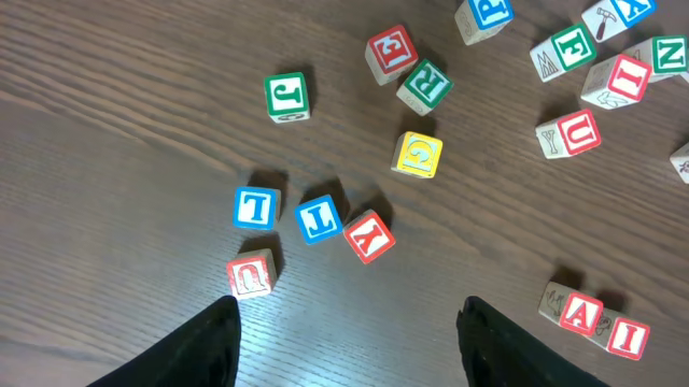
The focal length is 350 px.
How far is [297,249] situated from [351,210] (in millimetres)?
57

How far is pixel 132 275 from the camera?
291mm

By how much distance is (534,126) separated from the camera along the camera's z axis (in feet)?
0.990

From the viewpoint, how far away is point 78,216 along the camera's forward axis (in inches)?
11.33

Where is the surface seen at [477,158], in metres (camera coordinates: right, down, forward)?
(0.112, -0.030, 0.300)

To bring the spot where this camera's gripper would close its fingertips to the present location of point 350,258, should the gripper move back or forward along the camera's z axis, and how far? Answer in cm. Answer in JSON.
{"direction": "forward", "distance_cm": 20.3}

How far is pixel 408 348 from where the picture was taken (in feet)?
0.995

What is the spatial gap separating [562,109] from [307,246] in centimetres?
25.1

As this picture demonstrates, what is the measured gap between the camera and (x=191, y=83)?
28.9 cm

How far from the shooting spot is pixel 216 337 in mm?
79

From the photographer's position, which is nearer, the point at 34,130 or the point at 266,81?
the point at 266,81

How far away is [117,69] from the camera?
28.6 centimetres

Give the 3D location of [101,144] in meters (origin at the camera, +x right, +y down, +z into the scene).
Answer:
(-0.203, -0.041, 0.287)

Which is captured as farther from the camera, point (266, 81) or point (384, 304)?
point (384, 304)

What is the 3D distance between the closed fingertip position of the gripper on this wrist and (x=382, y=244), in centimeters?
17.6

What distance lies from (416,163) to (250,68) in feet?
0.518

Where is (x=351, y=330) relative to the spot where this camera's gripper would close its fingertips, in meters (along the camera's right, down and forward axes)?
(0.004, 0.084, 0.205)

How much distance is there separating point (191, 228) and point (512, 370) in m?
0.278

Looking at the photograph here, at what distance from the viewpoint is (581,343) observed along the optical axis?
0.310m

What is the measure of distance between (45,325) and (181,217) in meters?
0.145

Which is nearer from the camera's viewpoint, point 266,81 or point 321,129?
point 266,81

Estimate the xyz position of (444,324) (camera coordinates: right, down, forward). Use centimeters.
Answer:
(8.4, 11.4, 30.4)

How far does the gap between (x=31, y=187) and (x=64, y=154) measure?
3.8cm

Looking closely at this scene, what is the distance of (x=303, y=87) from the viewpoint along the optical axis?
26.2cm

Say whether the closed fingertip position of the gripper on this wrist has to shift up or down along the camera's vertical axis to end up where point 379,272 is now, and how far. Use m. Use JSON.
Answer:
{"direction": "down", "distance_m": 0.034}
